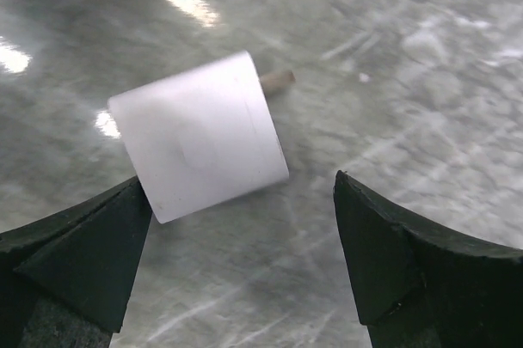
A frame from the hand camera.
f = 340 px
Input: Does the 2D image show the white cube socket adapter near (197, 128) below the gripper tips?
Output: No.
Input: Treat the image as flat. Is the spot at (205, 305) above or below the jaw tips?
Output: The spot at (205, 305) appears below the jaw tips in the image.
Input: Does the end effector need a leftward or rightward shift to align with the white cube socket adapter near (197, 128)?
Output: Pretty sure it's left.
